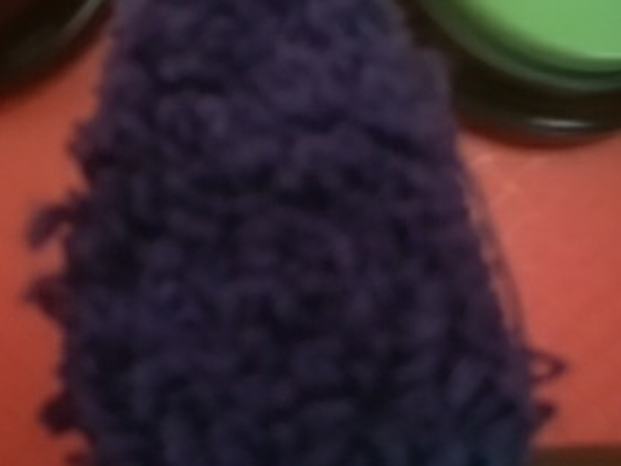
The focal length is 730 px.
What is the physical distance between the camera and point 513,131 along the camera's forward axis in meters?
0.152

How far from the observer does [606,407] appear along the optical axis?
0.157m

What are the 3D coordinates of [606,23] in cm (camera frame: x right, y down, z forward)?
(5.2, -3.7, 12.8)

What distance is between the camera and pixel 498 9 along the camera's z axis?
0.129m

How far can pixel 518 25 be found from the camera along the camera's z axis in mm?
129

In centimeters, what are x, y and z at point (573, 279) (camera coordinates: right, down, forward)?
(5.8, 1.0, 15.9)

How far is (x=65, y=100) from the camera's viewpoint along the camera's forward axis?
16.0 centimetres

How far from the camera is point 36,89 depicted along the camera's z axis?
0.160m

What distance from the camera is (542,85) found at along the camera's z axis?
0.450ft

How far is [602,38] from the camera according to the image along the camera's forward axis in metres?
0.129

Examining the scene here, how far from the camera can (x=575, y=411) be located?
0.516 ft

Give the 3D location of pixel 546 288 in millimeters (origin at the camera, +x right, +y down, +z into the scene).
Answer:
(52, 12, 159)
